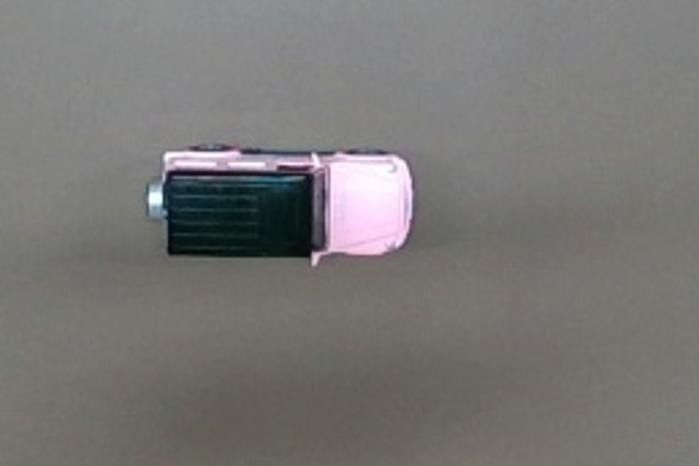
**Give me the width of the pink jeep toy, please.
A) 5.0 centimetres
B) 2.5 centimetres**
A

**Give an estimate of the overall length of the pink jeep toy.
A) 12.8 centimetres
B) 22.6 centimetres**
A

**How far is the pink jeep toy from where the picture was taken?
A) 105.3 centimetres
B) 222.7 centimetres
C) 470.9 centimetres
D) 49.8 centimetres**
D

